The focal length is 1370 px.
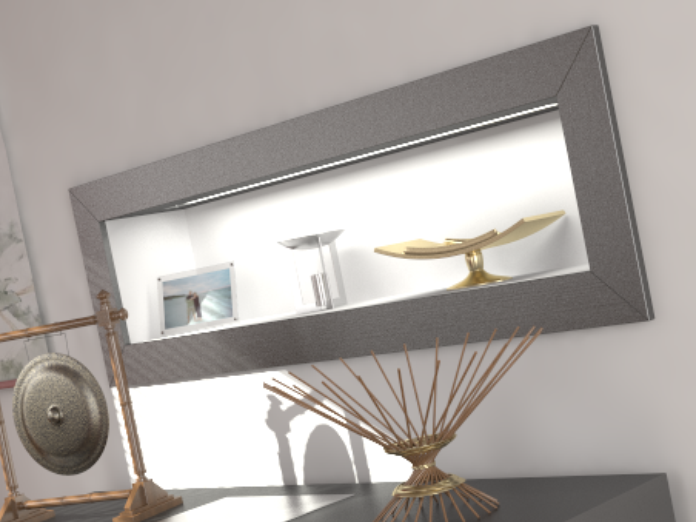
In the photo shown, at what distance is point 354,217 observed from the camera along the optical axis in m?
3.14

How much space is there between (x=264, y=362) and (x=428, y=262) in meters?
0.43

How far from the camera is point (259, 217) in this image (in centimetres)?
336

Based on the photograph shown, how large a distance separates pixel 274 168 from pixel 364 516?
83 centimetres

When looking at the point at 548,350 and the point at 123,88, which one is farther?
the point at 123,88

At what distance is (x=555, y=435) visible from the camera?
2.51 meters

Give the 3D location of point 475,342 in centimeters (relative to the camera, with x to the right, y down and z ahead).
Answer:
(24, 16, 261)

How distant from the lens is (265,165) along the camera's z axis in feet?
9.59

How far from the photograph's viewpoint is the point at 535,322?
8.14ft

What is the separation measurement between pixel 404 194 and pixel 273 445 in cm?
64

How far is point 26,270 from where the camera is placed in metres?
3.62

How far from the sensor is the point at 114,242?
3.39 metres

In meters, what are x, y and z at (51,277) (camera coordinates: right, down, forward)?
(-0.77, 0.04, 3.58)

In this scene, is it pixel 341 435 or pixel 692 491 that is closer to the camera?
pixel 692 491

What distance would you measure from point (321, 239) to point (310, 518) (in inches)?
28.7

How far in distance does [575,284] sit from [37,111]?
5.52ft

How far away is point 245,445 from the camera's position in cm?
313

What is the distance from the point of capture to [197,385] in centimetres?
322

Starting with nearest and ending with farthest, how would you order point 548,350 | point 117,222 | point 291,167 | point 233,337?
point 548,350, point 291,167, point 233,337, point 117,222

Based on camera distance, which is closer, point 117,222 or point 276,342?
point 276,342

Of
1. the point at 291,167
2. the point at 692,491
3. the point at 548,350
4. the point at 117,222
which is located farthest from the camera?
the point at 117,222

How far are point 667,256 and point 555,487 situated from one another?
0.44 metres

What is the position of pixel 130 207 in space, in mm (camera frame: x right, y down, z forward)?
(-519, -128, 3273)
